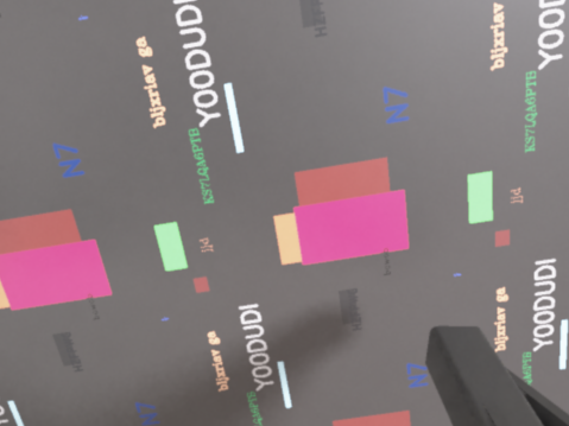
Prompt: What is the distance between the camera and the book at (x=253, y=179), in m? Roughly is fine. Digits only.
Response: 0.12

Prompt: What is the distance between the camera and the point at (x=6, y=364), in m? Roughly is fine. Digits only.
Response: 0.13

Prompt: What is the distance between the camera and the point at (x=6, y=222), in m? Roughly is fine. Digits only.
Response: 0.12

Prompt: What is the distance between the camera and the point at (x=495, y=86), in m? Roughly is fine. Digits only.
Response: 0.11

